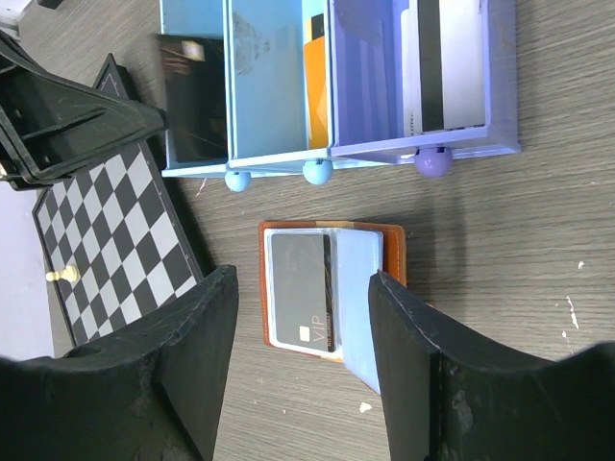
the dark card @ column 301, row 250 fingertip range - 16 cm
lateral move to align with the chessboard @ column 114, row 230 - 22 cm to the left
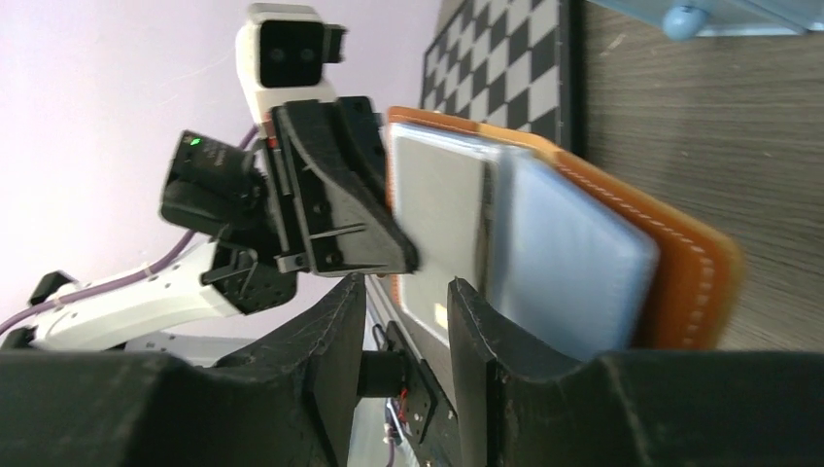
the chessboard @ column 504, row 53 fingertip range - 35 cm
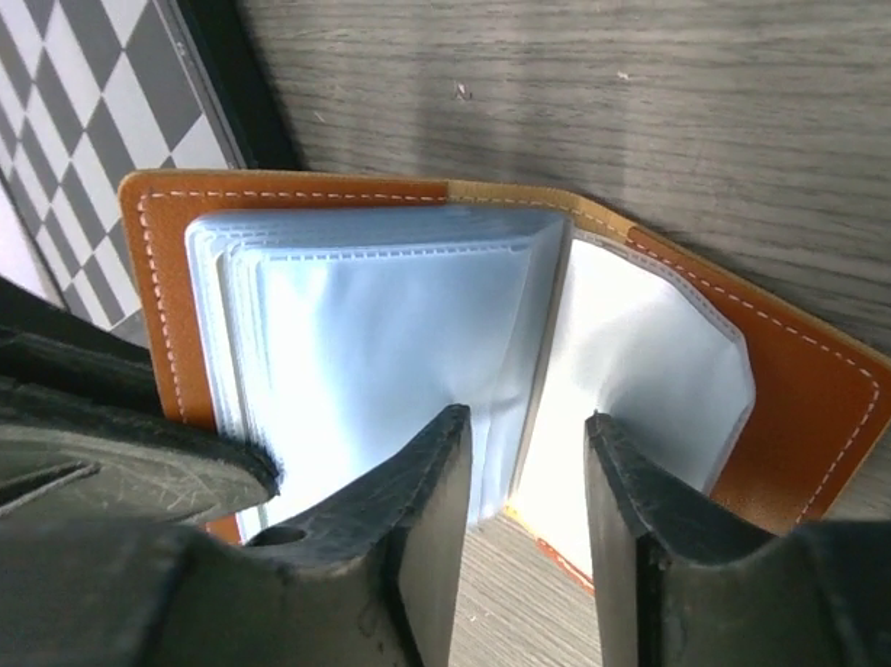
the card holder @ column 832, row 384 fingertip range - 7 cm
